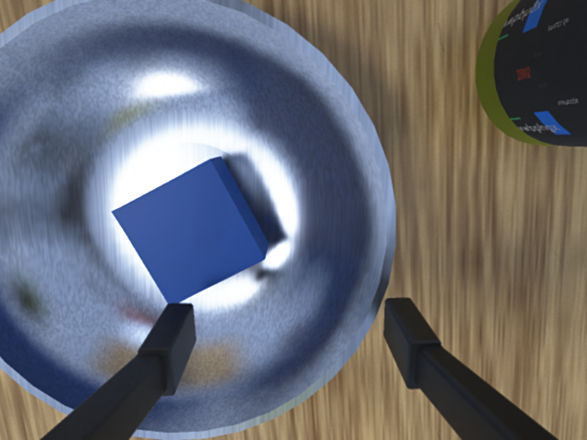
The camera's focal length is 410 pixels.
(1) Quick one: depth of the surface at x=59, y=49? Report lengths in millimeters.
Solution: 130
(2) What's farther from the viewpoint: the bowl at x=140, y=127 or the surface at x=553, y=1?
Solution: bowl at x=140, y=127
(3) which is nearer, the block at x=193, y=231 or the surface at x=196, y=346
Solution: block at x=193, y=231
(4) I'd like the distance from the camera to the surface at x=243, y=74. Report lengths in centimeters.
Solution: 14.5
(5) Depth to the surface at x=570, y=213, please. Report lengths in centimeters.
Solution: 17.2
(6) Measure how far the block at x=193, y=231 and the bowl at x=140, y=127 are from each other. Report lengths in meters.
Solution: 0.050
